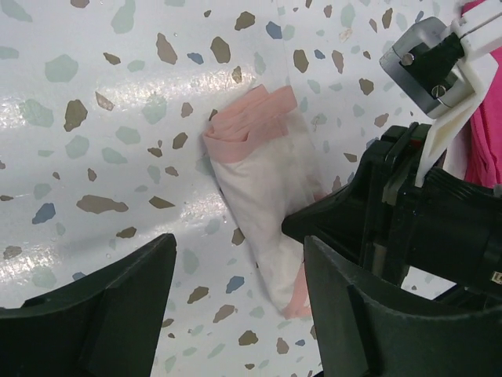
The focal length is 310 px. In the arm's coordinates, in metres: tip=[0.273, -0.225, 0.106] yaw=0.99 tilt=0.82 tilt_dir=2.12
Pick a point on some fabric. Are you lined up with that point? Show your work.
Fabric: at (260, 148)
Where the gripper would land if it went straight down: (192, 208)
Gap right in the image: about 0.050 m
Gap up in the image: about 0.046 m
Image right, in the arm's axes = (cos(yaw), sin(yaw)) = (cos(0.99), sin(0.99)) = (0.549, 0.836)
Image up, in the arm's axes = (-sin(yaw), cos(yaw)) = (-0.836, 0.549)
Move = gap right * image right + gap up * image up = 0.050 * (0.549, 0.836) + 0.046 * (-0.836, 0.549) = (-0.011, 0.067) m
Target = tip + move = (0.273, -0.225) + (-0.011, 0.067) = (0.262, -0.158) m
Distance to move = sqrt((-0.011)^2 + 0.067^2) = 0.068 m
Lined up (within 0.02 m)? 0.068 >= 0.02, so no
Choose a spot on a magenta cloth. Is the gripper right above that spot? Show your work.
Magenta cloth: at (483, 172)
Where the gripper would land if it went straight down: (192, 208)
Gap right in the image: about 0.334 m
Gap up in the image: about 0.023 m
Image right, in the arm's axes = (cos(yaw), sin(yaw)) = (cos(0.99), sin(0.99)) = (0.549, 0.836)
Image up, in the arm's axes = (-sin(yaw), cos(yaw)) = (-0.836, 0.549)
Move = gap right * image right + gap up * image up = 0.334 * (0.549, 0.836) + 0.023 * (-0.836, 0.549) = (0.164, 0.292) m
Target = tip + move = (0.273, -0.225) + (0.164, 0.292) = (0.437, 0.067) m
Distance to move = sqrt(0.164^2 + 0.292^2) = 0.335 m
Lined up (within 0.02 m)? 0.335 >= 0.02, so no
